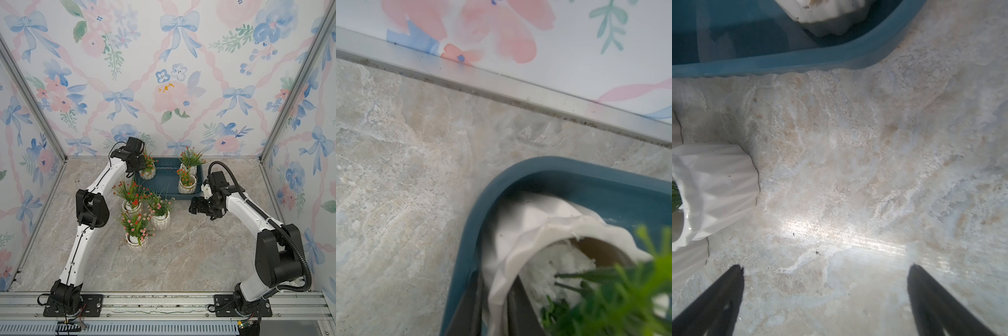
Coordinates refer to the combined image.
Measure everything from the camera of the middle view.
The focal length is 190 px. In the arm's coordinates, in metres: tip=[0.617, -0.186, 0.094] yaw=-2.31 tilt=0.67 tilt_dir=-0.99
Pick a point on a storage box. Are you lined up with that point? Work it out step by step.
Storage box: pixel (476, 209)
Spot straight below the gripper: (478, 247)
Gap right in the picture ≈ -0.009 m
Gap up in the picture ≈ 0.032 m
Picture right, in the arm's axes = (cos(yaw), sin(yaw)) = (cos(-2.31), sin(-2.31)) = (-0.674, -0.739)
Picture up, in the arm's axes = (-sin(yaw), cos(yaw)) = (0.739, -0.674)
Move = gap right × picture right + gap up × picture up = -0.009 × (-0.674, -0.739) + 0.032 × (0.739, -0.674) = (0.030, -0.015) m
Target = tip + move = (0.617, -0.186) + (0.030, -0.015) = (0.647, -0.201) m
Length of the move = √(0.030² + (-0.015)²) = 0.034 m
Lined up (within 0.02 m)? 0.034 ≥ 0.02, so no
